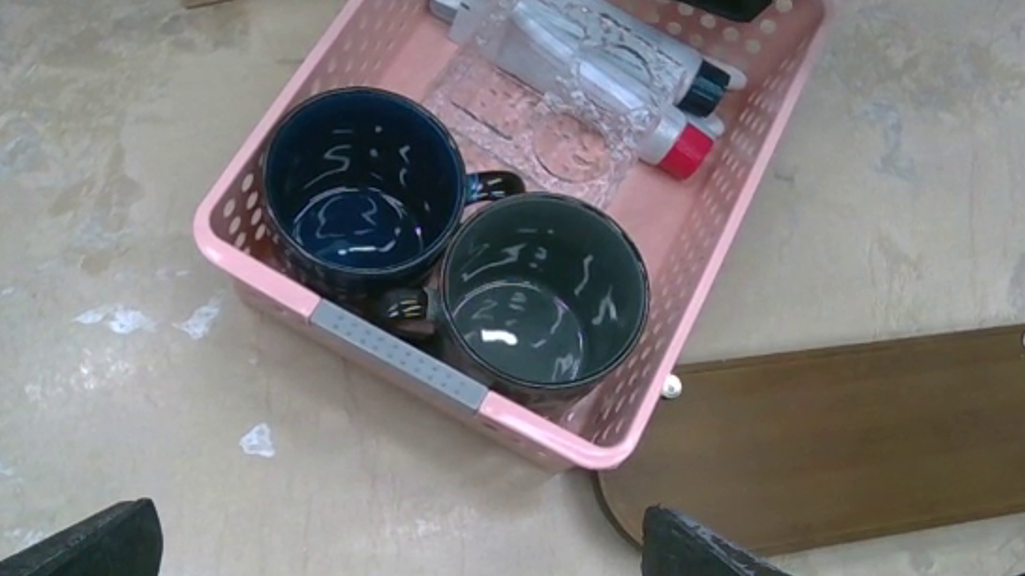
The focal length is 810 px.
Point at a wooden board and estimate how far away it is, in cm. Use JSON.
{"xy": [823, 447], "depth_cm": 41.2}
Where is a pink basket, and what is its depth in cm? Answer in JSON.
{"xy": [385, 49], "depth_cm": 44.3}
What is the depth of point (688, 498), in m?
0.396
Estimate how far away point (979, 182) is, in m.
0.503
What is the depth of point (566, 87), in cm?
45.8
